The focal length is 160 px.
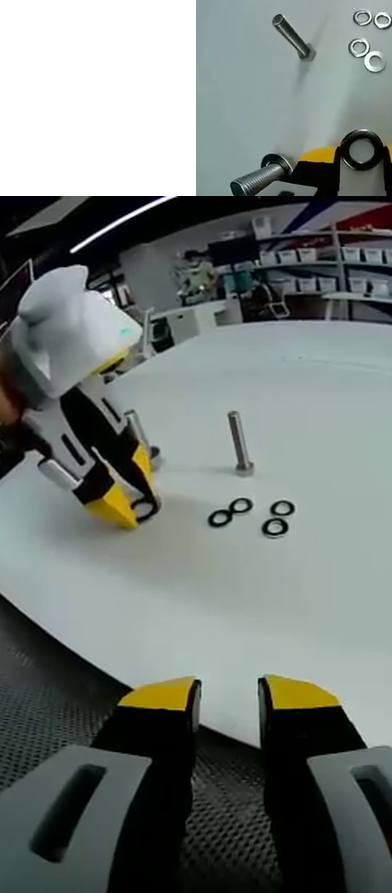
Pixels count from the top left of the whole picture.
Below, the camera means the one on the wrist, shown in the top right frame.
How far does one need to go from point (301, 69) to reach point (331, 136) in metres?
0.07

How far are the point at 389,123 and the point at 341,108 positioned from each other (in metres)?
0.04

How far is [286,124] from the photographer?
0.15m

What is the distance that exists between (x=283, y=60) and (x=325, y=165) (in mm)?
110

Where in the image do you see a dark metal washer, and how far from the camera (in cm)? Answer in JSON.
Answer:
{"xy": [361, 149], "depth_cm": 11.9}

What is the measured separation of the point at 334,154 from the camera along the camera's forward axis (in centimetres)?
9.6

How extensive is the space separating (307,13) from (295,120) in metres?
0.11

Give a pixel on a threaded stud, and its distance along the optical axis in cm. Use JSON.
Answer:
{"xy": [261, 177], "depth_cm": 10.7}

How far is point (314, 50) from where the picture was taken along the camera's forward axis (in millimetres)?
147

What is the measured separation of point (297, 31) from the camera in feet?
0.52

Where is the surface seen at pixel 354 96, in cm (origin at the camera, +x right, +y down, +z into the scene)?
(5.0, -0.1, 12.6)

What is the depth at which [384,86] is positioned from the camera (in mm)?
116

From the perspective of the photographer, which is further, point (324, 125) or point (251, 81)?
point (251, 81)

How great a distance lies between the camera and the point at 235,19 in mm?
211

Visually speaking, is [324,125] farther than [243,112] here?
No

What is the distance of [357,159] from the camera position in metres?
0.12

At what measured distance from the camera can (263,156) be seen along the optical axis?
160 mm

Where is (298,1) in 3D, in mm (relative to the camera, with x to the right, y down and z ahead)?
(-4, -112, 166)
